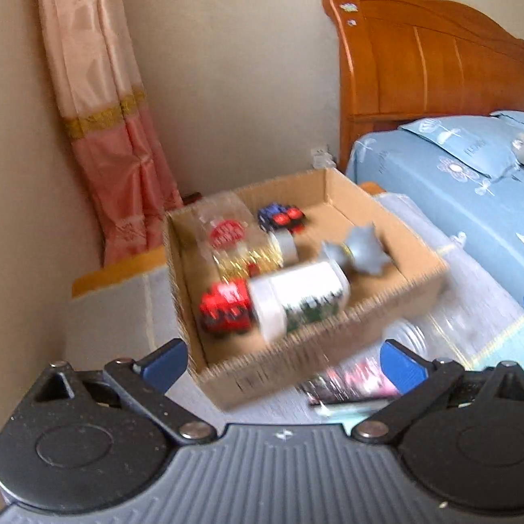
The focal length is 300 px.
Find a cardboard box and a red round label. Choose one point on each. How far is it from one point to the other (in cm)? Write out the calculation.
Cardboard box: at (237, 370), depth ≈ 21.3 cm
Red round label: at (227, 233), depth ≈ 35.4 cm
Offset in the image plane ≈ 12.2 cm
Depth offset = 35.4 − 21.3 = 14.1 cm
Distance = √(offset in the image plane² + depth offset²) = √(12.2² + 14.1²) = 18.6 cm
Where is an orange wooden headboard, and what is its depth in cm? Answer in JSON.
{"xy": [413, 59], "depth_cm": 88.1}
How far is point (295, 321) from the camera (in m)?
0.255
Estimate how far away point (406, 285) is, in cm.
24.5
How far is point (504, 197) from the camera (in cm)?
68.4
